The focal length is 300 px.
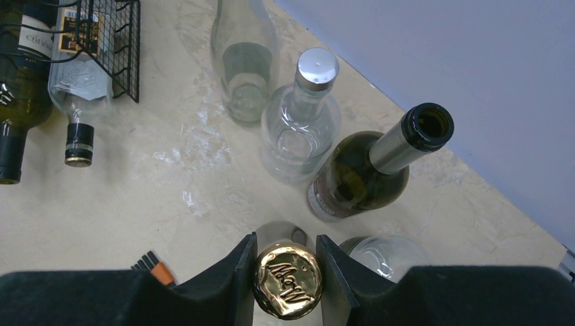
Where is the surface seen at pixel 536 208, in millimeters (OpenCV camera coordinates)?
(385, 67, 460)

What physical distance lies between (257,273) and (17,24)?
1.662 ft

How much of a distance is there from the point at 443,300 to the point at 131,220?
45.7 cm

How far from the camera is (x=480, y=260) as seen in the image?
451mm

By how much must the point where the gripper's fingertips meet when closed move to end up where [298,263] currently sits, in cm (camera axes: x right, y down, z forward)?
(0.5, 0.1, -3.4)

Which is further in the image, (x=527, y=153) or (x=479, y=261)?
(x=479, y=261)

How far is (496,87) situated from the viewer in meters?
0.371

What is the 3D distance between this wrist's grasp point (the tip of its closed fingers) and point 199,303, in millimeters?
93

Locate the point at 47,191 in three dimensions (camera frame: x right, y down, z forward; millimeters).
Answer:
(-350, 35, 415)

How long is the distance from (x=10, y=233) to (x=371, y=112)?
1.834ft

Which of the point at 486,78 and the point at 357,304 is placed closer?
the point at 357,304

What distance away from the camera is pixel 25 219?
40.3 centimetres

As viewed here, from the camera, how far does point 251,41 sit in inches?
11.59

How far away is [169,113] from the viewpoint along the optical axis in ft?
1.514

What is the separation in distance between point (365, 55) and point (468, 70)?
164mm

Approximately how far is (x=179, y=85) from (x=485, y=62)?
17.18 inches

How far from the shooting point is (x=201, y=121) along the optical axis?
1.519ft

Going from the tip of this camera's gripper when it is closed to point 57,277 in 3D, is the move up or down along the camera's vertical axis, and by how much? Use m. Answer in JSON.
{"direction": "up", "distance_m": 0.023}

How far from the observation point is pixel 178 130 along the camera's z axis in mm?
456

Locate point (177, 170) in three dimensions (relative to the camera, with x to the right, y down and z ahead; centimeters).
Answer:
(-17.2, 0.6, 44.0)

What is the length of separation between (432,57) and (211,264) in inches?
16.57

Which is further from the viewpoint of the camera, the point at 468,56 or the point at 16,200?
the point at 16,200

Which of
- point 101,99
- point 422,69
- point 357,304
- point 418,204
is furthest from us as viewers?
point 418,204

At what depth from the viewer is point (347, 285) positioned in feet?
0.269

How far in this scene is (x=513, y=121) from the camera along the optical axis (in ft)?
1.270

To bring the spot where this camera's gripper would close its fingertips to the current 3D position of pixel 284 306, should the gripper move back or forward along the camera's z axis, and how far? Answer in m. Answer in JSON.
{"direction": "back", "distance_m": 0.038}

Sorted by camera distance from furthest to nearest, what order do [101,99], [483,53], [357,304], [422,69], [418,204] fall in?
[418,204]
[422,69]
[101,99]
[483,53]
[357,304]
